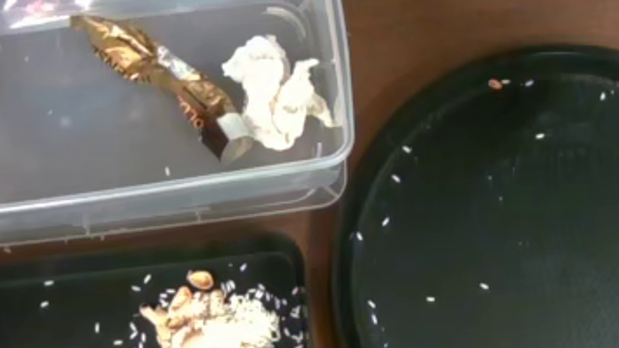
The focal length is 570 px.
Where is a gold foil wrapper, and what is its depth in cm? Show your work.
Location: (143, 61)
Edges: (92, 16), (249, 148)
Size in the image = √((249 − 92)² + (148 − 16)²) = 205 px
True size ≈ 15.0 cm
Depth = focal length × true size / size in the image = 570 × 15.0 / 205 = 41.7 cm
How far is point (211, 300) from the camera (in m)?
0.42
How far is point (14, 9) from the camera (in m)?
0.43
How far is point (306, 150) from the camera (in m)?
0.43
